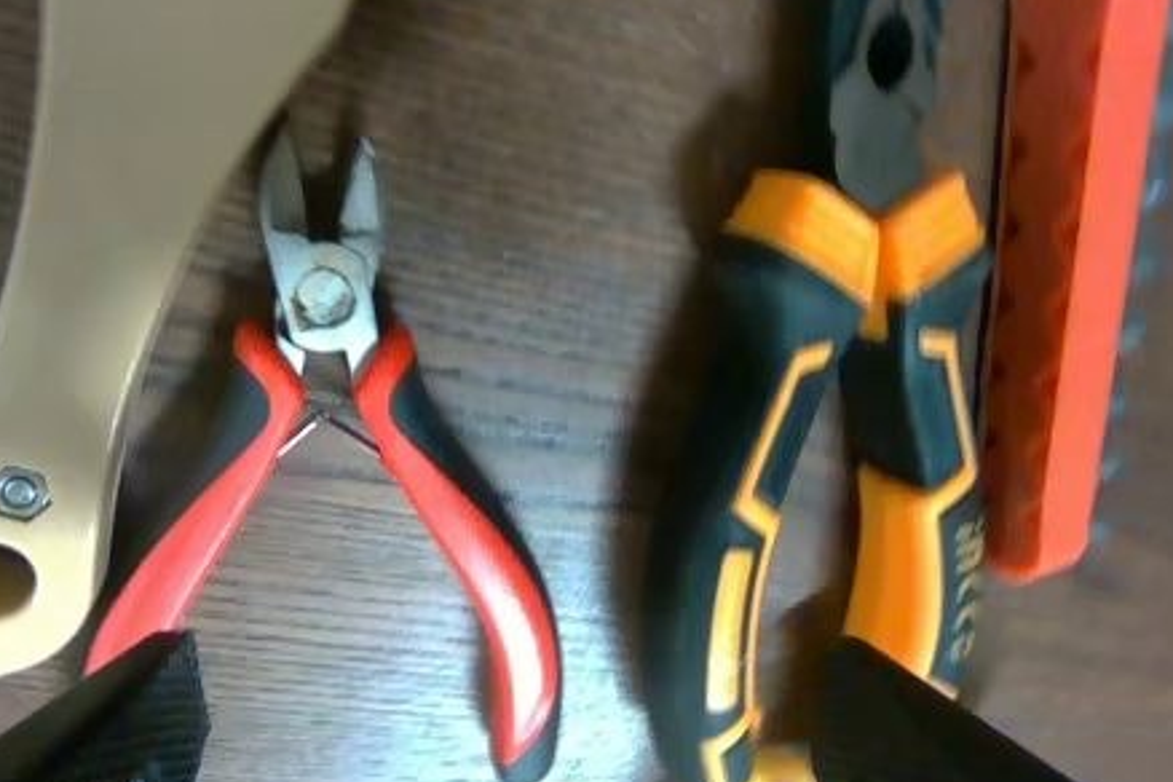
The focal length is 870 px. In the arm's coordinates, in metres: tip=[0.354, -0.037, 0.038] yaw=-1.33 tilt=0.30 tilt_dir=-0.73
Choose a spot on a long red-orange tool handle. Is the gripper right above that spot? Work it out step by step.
Long red-orange tool handle: pixel (453, 496)
Where the gripper would land: (435, 532)
Error right in the image ≈ 0.002 m
Error up in the image ≈ 0.006 m
Image right, in the arm's axes = (cos(yaw), sin(yaw)) = (cos(-1.33), sin(-1.33)) = (0.238, -0.971)
Image up, in the arm's axes = (-sin(yaw), cos(yaw)) = (0.971, 0.238)
Move = error right * image right + error up * image up = 0.002 * (0.238, -0.971) + 0.006 * (0.971, 0.238) = (0.006, -0.001) m
Goal = tip + move = (0.354, -0.037) + (0.006, -0.001) = (0.360, -0.038) m
Distance to move = sqrt(0.006^2 + (-0.001)^2) = 0.006 m
Lined up (within 0.02 m)? 0.006 < 0.02, so yes
